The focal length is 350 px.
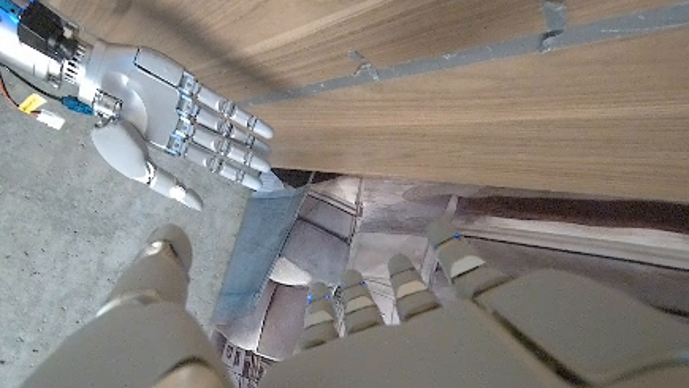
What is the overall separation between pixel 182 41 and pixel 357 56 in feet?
0.811

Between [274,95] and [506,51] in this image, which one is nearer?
[506,51]

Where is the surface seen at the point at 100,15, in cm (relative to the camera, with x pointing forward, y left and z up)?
(46.2, 32.7, 21.8)

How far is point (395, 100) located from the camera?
42.3cm

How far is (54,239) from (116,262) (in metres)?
0.126

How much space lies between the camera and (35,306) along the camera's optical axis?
0.640 meters

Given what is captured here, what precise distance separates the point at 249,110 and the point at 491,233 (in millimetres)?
413

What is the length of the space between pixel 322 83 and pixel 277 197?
50.1cm

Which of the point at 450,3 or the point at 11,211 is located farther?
the point at 11,211

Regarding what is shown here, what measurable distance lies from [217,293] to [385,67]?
2.555 ft

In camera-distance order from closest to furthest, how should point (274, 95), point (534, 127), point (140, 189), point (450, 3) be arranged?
point (450, 3) < point (534, 127) < point (274, 95) < point (140, 189)

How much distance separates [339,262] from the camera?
70.0 cm

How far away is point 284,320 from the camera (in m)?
0.727

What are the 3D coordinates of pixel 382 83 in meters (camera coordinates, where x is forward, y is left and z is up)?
(0.400, -0.037, 0.106)

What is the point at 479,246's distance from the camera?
1.692ft

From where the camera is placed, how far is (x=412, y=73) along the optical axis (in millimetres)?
368

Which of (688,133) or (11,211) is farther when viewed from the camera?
(11,211)

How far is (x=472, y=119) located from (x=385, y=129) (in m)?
0.120

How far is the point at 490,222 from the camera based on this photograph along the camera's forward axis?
527mm

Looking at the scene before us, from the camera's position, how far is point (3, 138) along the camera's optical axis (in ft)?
2.001

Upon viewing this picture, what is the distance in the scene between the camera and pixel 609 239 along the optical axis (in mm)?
433

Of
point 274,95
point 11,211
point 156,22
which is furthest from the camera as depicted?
point 11,211

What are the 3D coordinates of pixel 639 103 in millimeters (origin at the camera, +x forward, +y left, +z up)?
(313, -224, 61)
